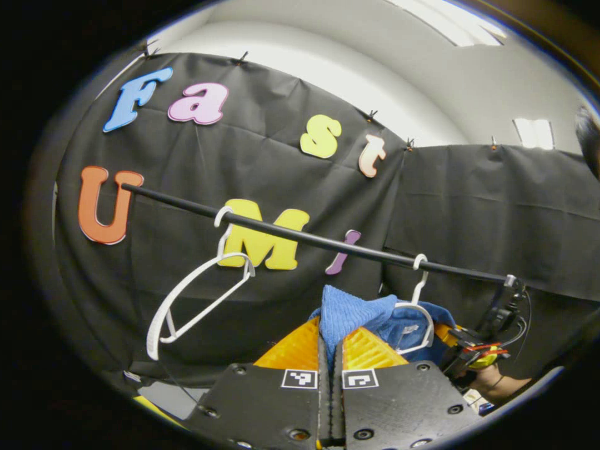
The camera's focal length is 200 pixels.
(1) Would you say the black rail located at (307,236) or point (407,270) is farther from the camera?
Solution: Point (407,270).
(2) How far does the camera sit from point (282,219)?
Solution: 70.3 cm.
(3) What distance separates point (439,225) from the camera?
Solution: 74.4 cm.
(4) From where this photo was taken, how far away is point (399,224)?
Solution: 92.2 cm.
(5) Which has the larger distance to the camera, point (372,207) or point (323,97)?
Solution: Point (372,207).
